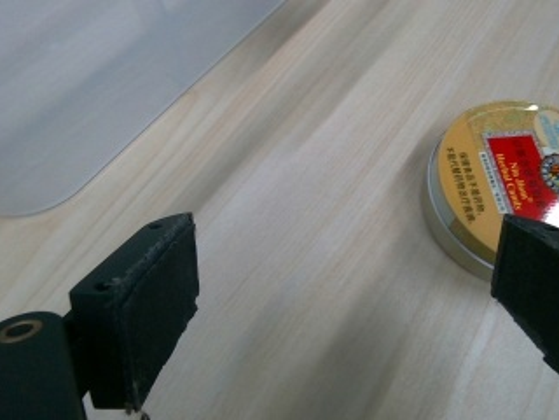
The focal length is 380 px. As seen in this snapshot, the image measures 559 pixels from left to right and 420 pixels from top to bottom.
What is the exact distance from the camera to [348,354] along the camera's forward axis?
0.130 metres

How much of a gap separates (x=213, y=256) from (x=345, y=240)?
0.166 feet

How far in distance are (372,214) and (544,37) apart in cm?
14.4

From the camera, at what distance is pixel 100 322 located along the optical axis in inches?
2.56

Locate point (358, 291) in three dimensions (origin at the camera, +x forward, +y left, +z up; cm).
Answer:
(13.8, -3.0, -3.0)

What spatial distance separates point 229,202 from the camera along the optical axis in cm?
15.6

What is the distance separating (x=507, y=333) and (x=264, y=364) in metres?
0.087

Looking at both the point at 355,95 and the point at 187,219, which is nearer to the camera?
the point at 187,219

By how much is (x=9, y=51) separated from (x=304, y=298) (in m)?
0.186

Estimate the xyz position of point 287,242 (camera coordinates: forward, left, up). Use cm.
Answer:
(14.8, -0.3, -1.3)

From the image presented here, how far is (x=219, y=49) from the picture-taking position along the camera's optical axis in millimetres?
191

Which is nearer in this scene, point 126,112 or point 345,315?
point 345,315

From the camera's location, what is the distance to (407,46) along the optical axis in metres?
0.188

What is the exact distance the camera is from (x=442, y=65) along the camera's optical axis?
18.2cm

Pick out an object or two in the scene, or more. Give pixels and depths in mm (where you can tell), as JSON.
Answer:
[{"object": "frosted clear plastic box", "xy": [55, 86]}, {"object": "pale wooden table", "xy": [308, 175], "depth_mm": 159}, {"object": "red label", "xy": [530, 179], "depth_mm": 128}]

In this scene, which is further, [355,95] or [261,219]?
[355,95]

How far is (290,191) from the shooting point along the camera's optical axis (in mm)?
157

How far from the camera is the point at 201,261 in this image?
146mm
